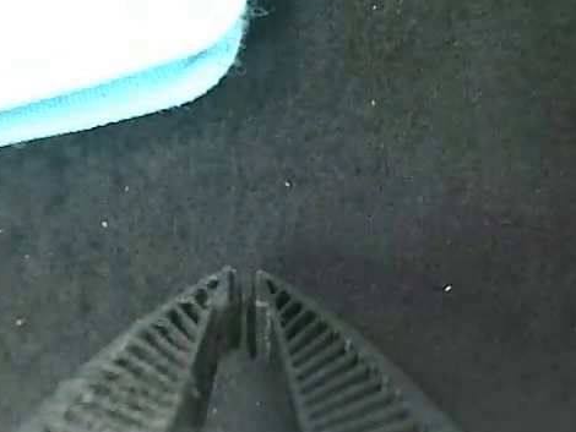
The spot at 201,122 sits 0.146m from the camera.
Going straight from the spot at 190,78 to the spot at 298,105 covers 0.029m.
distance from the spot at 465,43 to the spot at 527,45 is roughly 0.016m
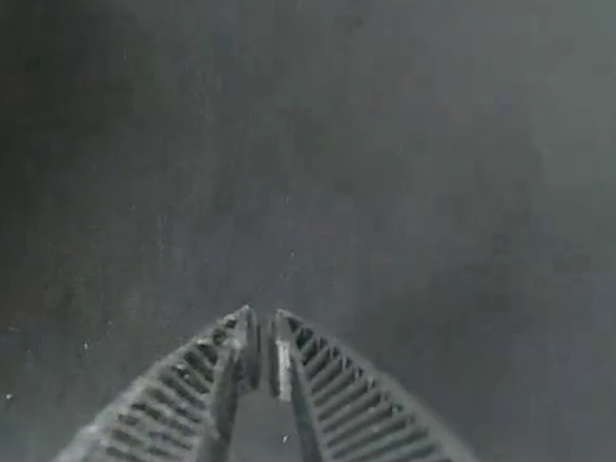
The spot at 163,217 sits 0.240m from the camera.
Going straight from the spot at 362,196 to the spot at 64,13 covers 0.154m.
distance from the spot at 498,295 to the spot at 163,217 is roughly 0.160m
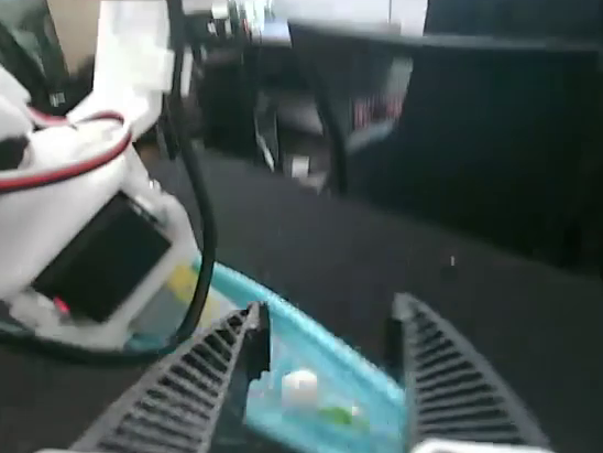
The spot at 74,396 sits 0.345m from the camera.
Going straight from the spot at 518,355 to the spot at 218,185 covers 0.381m.
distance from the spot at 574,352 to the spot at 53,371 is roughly 0.369m
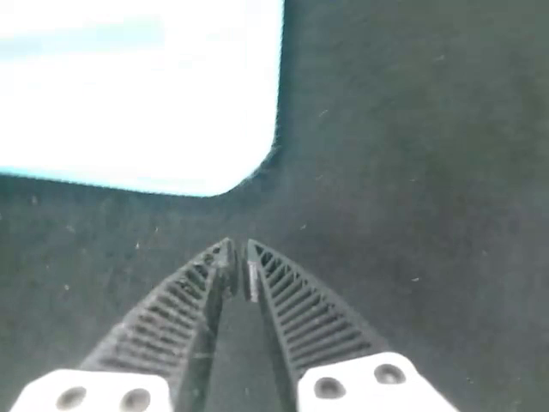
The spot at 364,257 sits 0.191m from the camera.
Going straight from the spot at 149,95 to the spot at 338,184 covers 0.097m.
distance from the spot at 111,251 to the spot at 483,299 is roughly 0.184m
